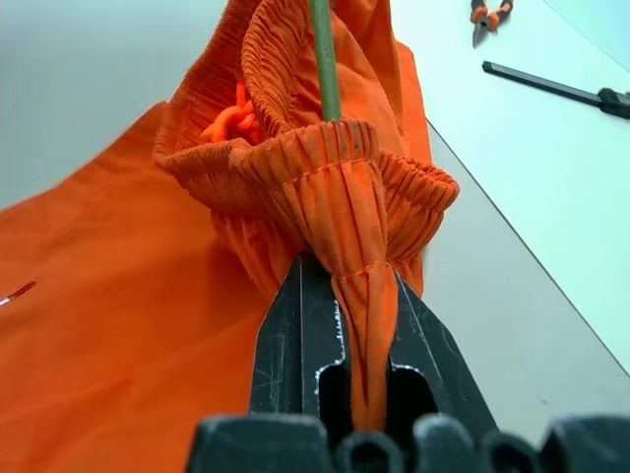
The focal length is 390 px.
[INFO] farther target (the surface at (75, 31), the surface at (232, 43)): surface at (75, 31)
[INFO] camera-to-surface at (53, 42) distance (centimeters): 32
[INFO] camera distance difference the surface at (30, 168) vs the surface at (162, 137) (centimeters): 11
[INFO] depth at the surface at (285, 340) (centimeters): 6
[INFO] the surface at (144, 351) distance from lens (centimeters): 20
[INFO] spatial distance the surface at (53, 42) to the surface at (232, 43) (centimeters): 27
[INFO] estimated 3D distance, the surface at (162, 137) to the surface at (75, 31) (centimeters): 28
